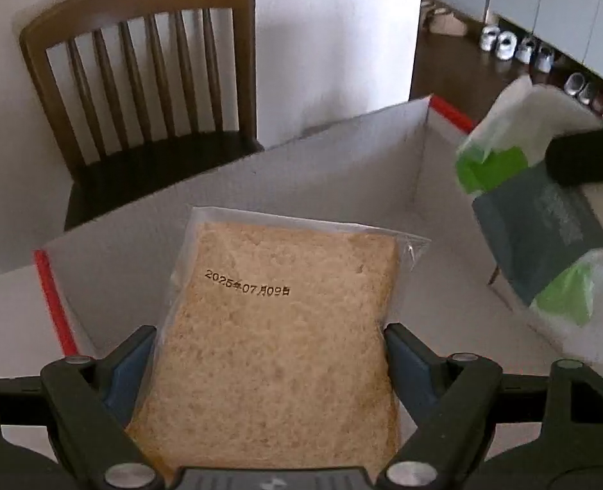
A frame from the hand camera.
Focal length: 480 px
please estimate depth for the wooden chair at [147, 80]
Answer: about 90.8 centimetres
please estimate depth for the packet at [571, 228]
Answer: about 14.7 centimetres
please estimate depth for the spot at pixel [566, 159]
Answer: about 14.5 centimetres
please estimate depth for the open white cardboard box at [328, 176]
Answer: about 31.4 centimetres
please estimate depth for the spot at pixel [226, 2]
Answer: about 80.5 centimetres
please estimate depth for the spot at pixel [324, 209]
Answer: about 33.4 centimetres
